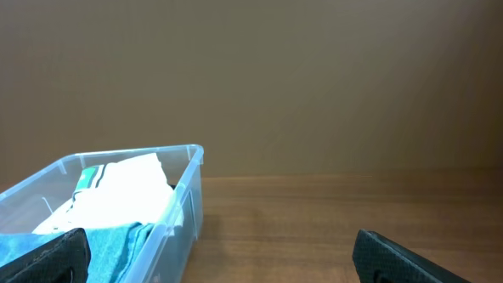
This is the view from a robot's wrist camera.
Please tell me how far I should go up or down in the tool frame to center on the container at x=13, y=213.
189 millimetres down

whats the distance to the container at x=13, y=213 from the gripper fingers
about 441 millimetres

